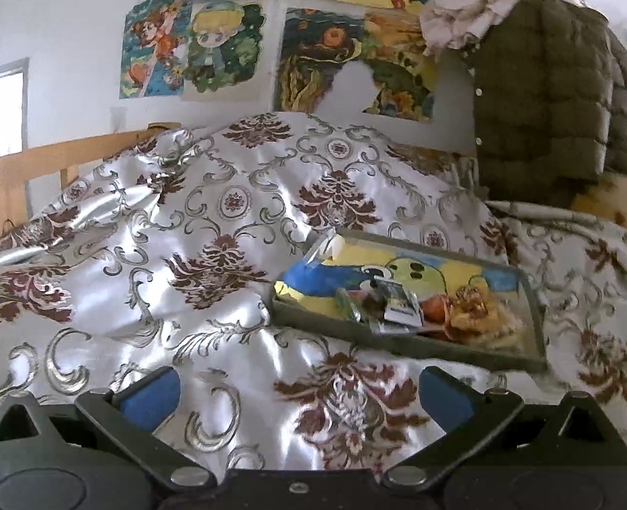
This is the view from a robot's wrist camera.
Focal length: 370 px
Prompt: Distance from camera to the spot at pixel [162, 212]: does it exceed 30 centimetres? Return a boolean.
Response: true

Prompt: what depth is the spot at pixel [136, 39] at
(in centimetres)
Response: 103.8

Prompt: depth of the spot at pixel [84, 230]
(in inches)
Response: 19.2

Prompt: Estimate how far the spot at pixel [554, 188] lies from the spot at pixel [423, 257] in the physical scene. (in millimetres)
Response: 424

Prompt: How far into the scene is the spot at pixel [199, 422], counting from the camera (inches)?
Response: 10.5

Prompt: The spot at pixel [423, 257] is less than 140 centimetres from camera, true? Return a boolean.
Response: true

